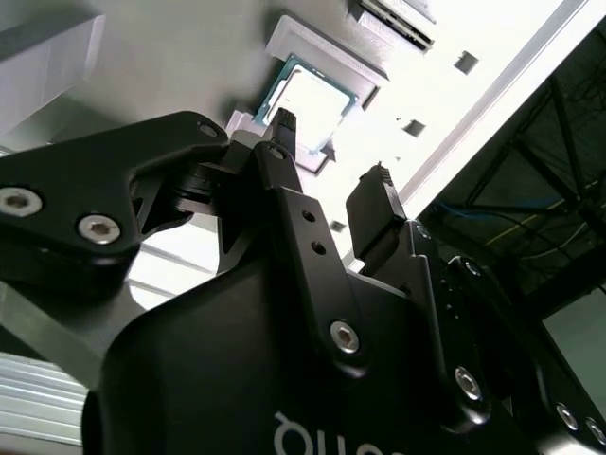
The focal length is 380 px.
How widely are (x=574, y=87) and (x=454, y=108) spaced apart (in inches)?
43.96

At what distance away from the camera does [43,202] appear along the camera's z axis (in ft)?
0.21

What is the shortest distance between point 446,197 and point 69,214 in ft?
4.23

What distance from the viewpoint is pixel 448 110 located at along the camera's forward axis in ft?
0.66

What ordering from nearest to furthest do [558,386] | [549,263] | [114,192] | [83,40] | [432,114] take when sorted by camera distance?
[114,192] → [558,386] → [83,40] → [432,114] → [549,263]

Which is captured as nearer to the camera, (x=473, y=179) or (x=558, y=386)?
(x=558, y=386)

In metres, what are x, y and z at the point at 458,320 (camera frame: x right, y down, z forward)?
(0.039, 0.023, 0.091)

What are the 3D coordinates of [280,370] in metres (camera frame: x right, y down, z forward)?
(-0.004, 0.025, 0.065)

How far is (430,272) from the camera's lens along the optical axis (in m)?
0.10

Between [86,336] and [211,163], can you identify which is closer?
[86,336]

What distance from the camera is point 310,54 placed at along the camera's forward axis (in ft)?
0.55

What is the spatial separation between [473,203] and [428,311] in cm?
127.9

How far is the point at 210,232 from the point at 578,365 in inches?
48.36

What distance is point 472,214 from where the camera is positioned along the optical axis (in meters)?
1.27

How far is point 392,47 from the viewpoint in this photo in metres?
0.17

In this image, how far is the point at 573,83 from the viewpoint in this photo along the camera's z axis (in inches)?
40.28

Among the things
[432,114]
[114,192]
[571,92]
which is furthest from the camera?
[571,92]

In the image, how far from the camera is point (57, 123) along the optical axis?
19.7cm

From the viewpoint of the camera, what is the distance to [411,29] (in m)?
0.15

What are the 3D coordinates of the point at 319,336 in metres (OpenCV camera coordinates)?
(0.003, 0.020, 0.066)

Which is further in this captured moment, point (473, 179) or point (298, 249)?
point (473, 179)

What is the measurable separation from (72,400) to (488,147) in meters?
1.17

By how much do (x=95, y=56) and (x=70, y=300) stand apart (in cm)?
15.2
